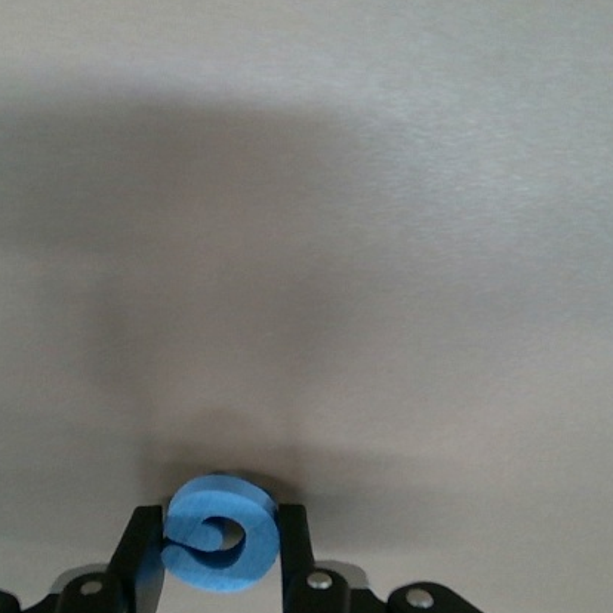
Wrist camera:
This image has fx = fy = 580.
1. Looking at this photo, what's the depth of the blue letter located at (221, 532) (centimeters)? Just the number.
15.1
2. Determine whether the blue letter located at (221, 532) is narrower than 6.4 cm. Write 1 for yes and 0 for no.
1
